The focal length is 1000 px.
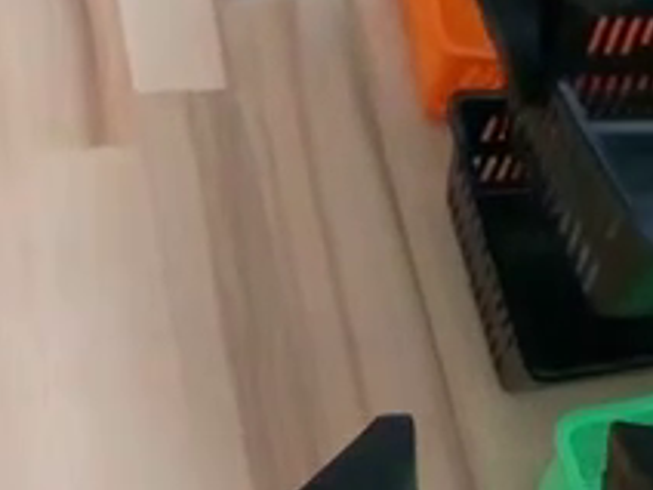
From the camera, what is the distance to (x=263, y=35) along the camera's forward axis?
48.4 centimetres

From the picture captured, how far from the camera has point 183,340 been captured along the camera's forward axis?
0.407 meters

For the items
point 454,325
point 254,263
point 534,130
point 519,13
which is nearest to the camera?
point 519,13

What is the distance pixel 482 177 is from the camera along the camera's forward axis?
1.294ft

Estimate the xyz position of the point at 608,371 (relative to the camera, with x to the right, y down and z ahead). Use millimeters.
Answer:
(106, 47, 365)

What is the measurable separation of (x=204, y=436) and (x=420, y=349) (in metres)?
0.097

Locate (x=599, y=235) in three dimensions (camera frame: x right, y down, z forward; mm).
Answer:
(85, -3, 304)

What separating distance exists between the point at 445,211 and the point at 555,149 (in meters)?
0.088

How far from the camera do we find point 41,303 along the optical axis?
403 mm

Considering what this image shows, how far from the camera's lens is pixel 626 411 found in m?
0.314

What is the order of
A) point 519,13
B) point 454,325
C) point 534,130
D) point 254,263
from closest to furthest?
point 519,13
point 534,130
point 454,325
point 254,263

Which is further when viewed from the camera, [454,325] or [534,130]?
[454,325]

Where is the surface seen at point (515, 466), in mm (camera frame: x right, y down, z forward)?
(70, 82, 361)

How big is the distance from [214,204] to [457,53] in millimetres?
129

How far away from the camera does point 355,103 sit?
47.6cm

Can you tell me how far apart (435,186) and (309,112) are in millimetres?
88

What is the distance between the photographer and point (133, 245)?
16.62 inches

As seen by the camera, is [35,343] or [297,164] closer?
[35,343]

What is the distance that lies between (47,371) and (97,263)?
0.049 m

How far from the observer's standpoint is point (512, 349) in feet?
1.118

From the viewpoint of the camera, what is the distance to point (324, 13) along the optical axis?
498mm

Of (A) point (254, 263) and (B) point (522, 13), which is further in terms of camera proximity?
(A) point (254, 263)

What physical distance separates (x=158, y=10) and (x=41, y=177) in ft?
0.338
